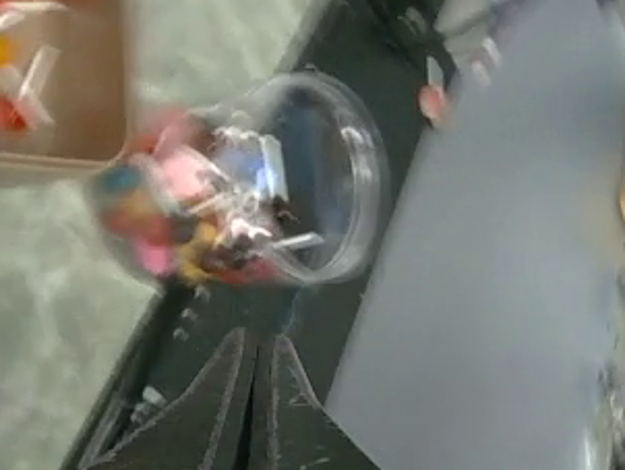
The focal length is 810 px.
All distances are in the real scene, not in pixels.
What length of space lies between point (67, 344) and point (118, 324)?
0.028 m

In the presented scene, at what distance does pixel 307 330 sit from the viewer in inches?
18.10

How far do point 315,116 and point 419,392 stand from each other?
20.6 centimetres

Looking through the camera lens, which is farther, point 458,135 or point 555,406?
point 555,406

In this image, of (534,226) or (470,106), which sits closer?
(470,106)

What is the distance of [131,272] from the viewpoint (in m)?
0.369

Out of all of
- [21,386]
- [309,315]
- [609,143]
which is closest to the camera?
[21,386]

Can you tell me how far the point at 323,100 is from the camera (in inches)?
18.58

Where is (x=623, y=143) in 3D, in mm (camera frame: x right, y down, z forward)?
(346, -101, 909)

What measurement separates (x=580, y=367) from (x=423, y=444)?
0.952 ft

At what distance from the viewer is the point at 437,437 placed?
563mm

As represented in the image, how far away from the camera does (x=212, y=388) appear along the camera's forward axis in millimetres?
110

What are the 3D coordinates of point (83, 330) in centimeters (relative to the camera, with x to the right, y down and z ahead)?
(-9.9, 4.1, 34.8)

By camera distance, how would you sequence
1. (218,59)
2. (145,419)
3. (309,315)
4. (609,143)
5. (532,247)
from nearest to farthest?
(145,419) < (218,59) < (309,315) < (532,247) < (609,143)

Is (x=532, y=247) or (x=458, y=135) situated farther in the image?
(x=532, y=247)

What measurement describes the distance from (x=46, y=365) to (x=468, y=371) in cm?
35.6

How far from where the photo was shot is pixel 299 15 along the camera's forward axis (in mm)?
477

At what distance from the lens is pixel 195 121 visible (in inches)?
14.37

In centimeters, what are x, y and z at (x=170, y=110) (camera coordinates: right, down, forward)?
(-6.9, -6.0, 39.5)

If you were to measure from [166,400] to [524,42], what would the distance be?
488 mm

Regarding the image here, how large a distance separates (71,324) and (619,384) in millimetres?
669

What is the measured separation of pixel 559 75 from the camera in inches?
30.57

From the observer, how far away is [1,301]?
319 mm
